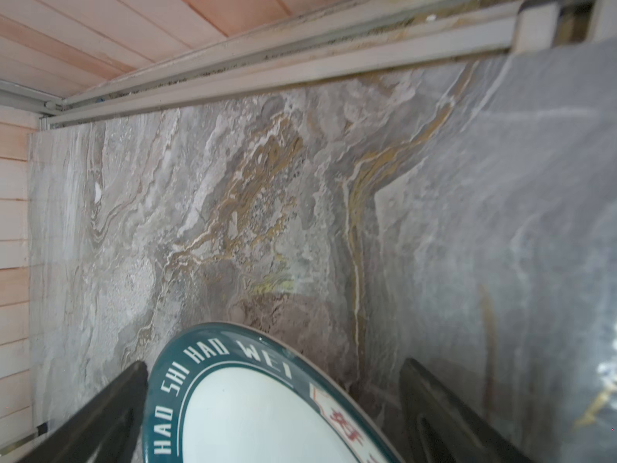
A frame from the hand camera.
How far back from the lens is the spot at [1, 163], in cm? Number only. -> 37.2
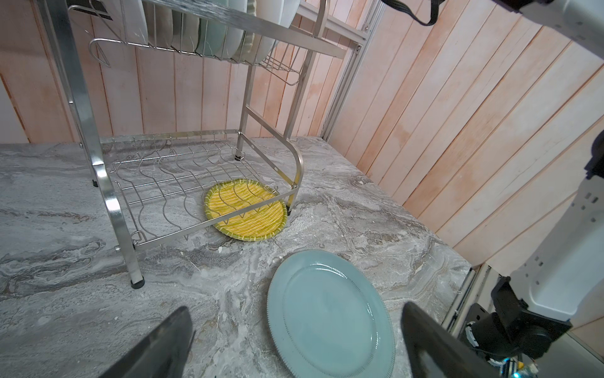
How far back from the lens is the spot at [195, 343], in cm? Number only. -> 27.9
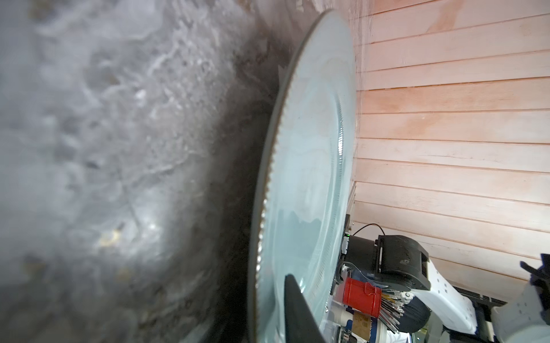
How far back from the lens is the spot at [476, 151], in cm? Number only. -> 52.3
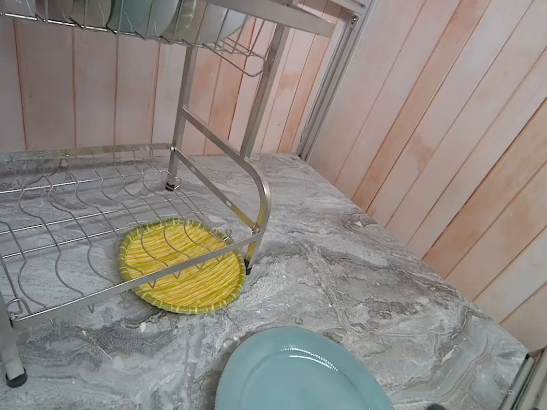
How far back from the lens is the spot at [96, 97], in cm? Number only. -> 59.8
